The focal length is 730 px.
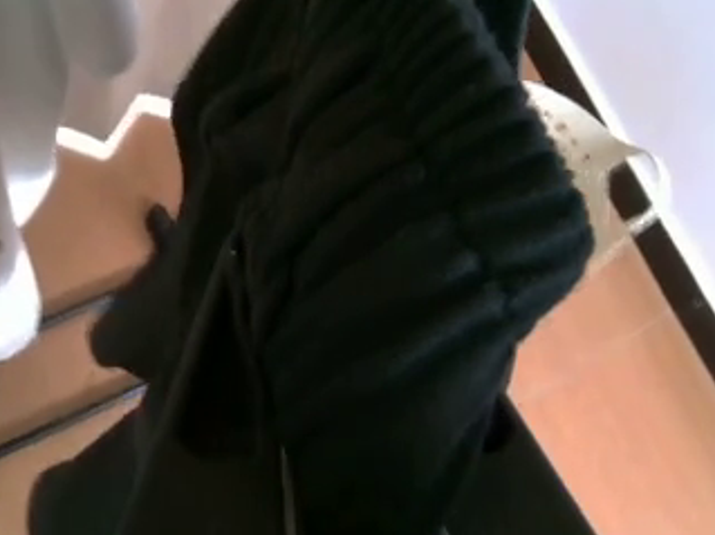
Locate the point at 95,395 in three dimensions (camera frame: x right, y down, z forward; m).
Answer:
(-0.433, 0.211, 1.157)

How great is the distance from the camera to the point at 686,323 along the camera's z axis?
1.675 meters

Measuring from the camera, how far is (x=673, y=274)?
1662mm

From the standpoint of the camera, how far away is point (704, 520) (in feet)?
5.078

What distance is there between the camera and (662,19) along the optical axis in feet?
4.976

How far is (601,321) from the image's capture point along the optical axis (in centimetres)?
161.0

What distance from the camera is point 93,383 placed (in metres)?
1.166

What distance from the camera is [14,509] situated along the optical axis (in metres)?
1.070

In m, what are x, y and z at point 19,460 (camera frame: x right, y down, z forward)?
(-0.532, 0.305, 1.085)

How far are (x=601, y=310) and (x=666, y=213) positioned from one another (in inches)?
10.35

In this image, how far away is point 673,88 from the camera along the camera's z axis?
1.557 m

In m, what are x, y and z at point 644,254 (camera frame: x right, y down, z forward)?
(0.627, -0.030, 1.705)

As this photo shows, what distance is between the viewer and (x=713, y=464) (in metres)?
1.598
